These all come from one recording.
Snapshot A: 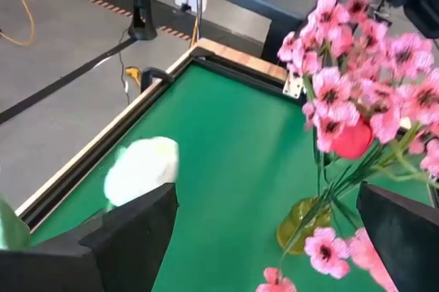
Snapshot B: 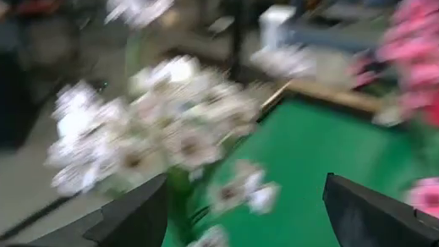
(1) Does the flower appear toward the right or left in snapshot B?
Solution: right
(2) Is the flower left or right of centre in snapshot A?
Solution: right
